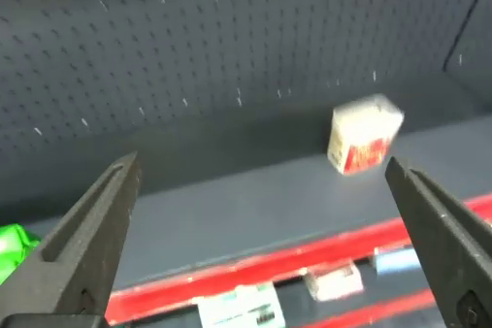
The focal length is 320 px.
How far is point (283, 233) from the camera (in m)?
0.41
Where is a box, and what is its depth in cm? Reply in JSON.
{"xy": [366, 122], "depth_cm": 42.3}
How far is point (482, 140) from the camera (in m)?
0.49
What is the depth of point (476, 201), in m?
0.42
